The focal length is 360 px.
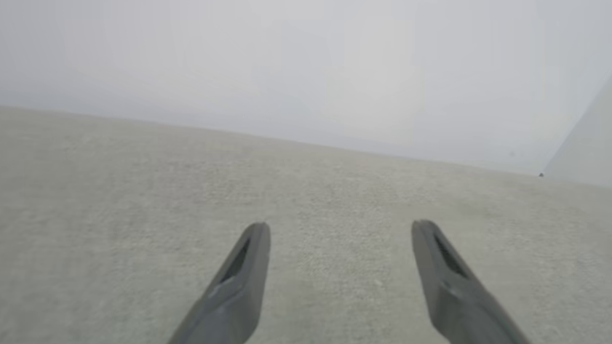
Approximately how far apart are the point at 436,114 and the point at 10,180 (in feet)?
1.556

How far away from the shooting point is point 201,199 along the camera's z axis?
215 millimetres

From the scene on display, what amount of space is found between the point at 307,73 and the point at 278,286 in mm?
321

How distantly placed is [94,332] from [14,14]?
13.93 inches

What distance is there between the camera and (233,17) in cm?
39.0

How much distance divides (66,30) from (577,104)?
71.5 centimetres

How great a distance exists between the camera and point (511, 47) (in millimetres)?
468

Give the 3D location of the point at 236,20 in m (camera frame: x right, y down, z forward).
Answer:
(-0.074, -0.163, 0.392)

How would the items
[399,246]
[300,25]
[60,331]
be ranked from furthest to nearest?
[300,25]
[399,246]
[60,331]

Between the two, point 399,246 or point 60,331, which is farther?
point 399,246

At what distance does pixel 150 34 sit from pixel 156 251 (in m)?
0.288

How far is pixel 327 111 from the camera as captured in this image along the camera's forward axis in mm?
474

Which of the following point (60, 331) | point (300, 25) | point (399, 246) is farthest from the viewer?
point (300, 25)

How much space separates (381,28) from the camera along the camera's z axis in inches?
16.67

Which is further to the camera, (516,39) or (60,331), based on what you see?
(516,39)

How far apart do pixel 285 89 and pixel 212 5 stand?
0.120 metres

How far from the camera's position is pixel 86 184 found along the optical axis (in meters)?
0.211

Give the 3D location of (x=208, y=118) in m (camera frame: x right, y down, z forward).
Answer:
(-0.117, -0.065, 0.446)

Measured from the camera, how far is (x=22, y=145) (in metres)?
0.232

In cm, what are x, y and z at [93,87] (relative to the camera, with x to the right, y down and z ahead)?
(-22.8, -9.1, 40.3)

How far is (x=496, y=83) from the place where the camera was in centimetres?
49.7

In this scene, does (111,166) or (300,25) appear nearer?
(111,166)

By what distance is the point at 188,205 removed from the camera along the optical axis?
0.685ft
